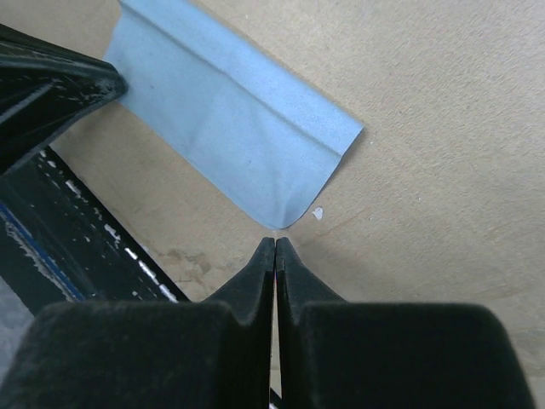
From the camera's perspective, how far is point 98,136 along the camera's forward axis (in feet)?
0.648

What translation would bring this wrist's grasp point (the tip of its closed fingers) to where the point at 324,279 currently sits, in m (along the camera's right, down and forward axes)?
(0.024, 0.020, 0.018)

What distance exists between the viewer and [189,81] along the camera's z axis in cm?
16.8

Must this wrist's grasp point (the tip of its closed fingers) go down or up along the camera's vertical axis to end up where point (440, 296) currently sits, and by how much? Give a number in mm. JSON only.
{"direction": "down", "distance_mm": 24}

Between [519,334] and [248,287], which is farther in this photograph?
[519,334]

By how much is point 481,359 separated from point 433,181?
4.76 inches

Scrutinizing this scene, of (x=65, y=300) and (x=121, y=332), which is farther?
(x=65, y=300)

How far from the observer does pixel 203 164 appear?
177mm

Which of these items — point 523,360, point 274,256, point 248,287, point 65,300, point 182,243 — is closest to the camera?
point 248,287

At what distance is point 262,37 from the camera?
15.1 centimetres

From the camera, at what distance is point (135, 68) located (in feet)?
0.582

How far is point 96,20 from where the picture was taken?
0.589ft

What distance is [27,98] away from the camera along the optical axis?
0.143 meters

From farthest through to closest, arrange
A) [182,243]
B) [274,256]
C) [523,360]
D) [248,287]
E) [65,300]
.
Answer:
[65,300] → [182,243] → [523,360] → [274,256] → [248,287]

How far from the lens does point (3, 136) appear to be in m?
0.146

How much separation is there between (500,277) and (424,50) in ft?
0.322

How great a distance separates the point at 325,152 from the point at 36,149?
0.464ft

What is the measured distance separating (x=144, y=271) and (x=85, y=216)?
5.3 cm

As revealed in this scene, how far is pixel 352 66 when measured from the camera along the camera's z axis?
0.462ft

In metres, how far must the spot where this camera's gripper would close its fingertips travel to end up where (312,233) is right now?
0.023

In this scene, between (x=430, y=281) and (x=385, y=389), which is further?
(x=430, y=281)

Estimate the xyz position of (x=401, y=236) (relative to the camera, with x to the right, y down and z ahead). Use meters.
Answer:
(0.055, 0.012, 0.149)

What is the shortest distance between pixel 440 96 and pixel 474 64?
0.016m

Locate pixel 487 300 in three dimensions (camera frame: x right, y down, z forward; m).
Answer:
(0.090, 0.039, 0.143)

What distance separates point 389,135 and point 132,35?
0.141 m

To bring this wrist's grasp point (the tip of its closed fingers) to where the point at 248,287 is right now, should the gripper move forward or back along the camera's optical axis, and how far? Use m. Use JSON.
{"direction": "back", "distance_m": 0.059}

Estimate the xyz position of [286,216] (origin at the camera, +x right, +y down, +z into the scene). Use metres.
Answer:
(0.004, 0.004, 0.166)
